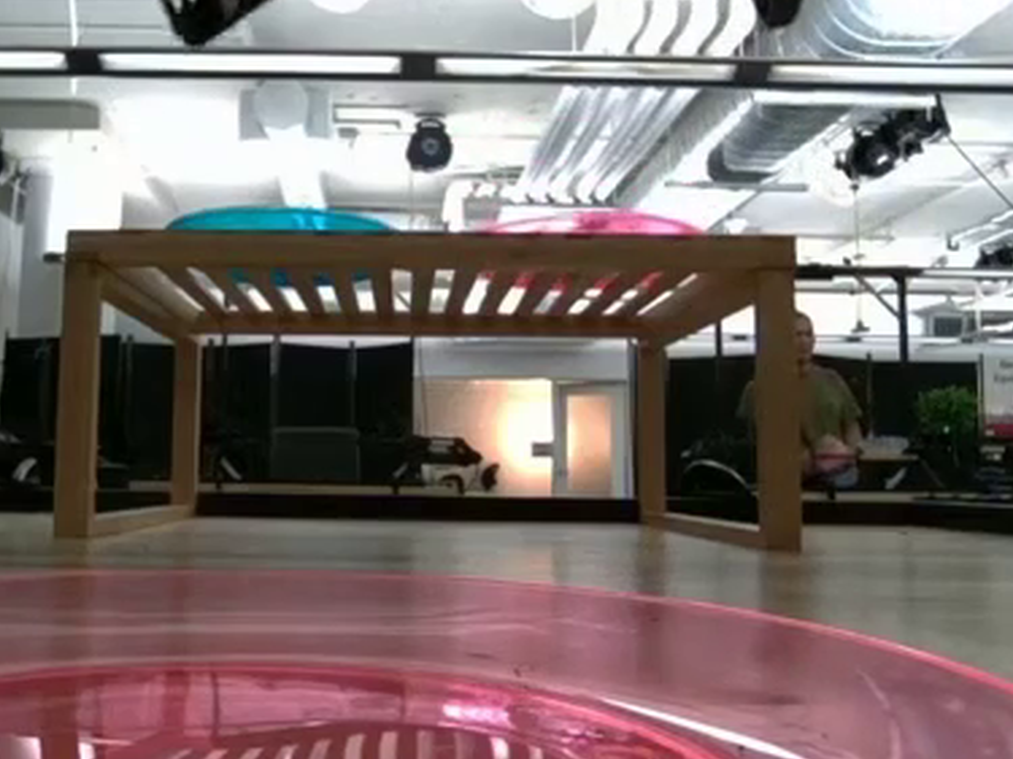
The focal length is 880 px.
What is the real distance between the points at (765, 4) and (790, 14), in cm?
1.8
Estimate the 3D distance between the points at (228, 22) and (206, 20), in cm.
1.1
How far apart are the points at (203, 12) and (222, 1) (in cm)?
1.1
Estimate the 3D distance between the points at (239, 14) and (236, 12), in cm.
0.3
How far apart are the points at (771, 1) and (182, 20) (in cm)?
32.5
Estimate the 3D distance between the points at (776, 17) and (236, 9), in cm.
30.7
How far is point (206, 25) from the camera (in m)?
0.420
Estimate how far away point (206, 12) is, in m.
0.423
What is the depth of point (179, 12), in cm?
39.6
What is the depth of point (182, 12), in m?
0.397
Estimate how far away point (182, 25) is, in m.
0.403
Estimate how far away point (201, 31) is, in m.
0.419
